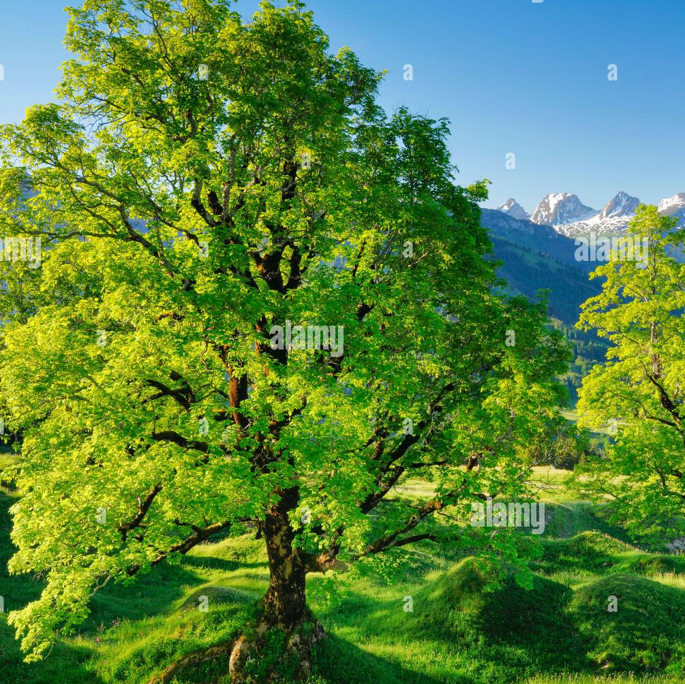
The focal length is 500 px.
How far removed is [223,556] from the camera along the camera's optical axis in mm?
36377

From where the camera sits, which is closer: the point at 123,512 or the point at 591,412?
the point at 123,512

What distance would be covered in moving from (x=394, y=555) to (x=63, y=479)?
1082cm

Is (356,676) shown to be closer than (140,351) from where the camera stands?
No

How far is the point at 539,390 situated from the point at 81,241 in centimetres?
1509

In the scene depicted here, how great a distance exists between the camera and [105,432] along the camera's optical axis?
1300 cm

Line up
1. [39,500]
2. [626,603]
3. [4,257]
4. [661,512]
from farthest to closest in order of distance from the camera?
[661,512] → [626,603] → [4,257] → [39,500]

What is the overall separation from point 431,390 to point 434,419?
1.05m

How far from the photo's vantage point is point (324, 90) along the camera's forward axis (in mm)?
15904

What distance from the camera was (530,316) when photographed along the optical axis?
54.8 ft

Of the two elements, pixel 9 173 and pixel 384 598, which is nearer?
pixel 9 173

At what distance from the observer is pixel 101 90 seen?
47.2 ft

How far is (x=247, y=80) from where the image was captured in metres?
14.5

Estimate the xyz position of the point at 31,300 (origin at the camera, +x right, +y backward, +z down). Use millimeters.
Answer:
(-14943, -22929, -2002)

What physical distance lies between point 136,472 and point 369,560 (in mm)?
7413

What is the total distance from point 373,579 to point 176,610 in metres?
14.0

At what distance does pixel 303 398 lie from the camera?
14.6m

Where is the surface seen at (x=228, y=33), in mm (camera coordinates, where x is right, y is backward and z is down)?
(-3272, -14421, -8753)

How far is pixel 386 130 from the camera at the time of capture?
1709cm

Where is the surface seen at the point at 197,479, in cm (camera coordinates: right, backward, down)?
(-406, -1336, 384)

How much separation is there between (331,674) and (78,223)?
1644 cm

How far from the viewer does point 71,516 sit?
517 inches

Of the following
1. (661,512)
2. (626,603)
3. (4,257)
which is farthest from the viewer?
(661,512)
